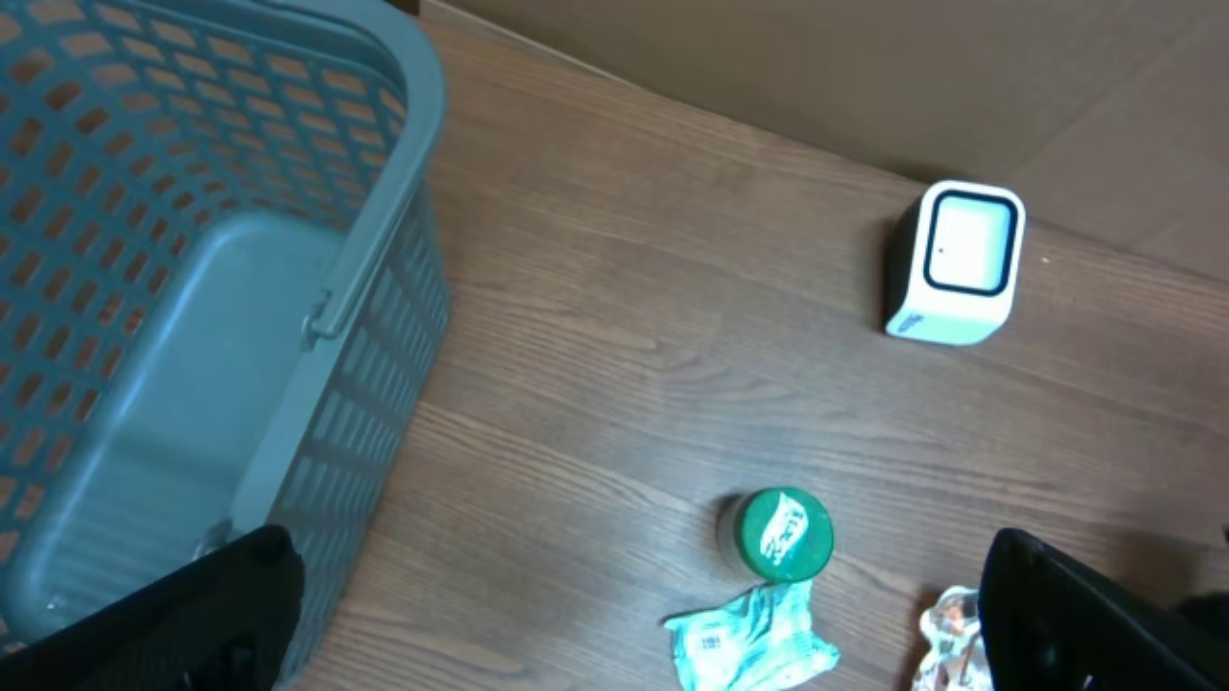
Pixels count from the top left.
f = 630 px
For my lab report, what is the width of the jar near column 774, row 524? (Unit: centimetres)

Approximately 6.3 cm

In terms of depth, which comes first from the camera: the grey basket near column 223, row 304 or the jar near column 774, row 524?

The jar

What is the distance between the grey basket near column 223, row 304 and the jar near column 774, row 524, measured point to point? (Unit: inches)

Approximately 19.1 in

